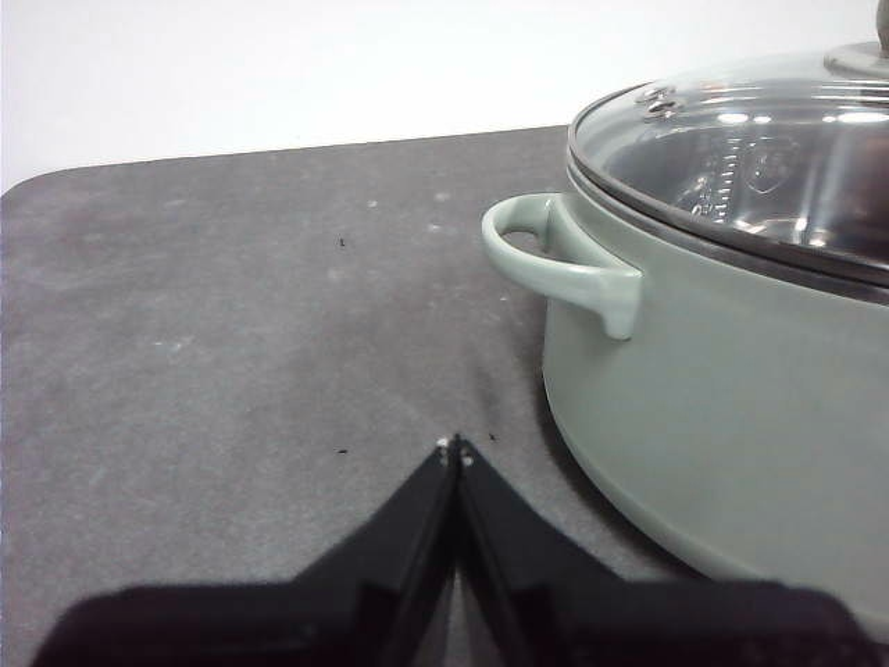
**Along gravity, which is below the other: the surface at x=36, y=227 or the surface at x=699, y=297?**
The surface at x=36, y=227.

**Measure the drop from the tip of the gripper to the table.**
About 12.0cm.

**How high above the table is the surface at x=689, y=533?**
About 3.8cm.

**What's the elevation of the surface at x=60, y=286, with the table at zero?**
About 0.0cm.

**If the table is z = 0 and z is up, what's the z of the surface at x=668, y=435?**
About 7.2cm.

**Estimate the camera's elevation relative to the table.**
About 21.5cm.

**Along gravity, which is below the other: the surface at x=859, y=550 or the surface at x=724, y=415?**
The surface at x=859, y=550.

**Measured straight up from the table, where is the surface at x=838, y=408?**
About 10.8cm.

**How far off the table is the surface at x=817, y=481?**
About 8.3cm.

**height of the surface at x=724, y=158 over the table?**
About 11.3cm.

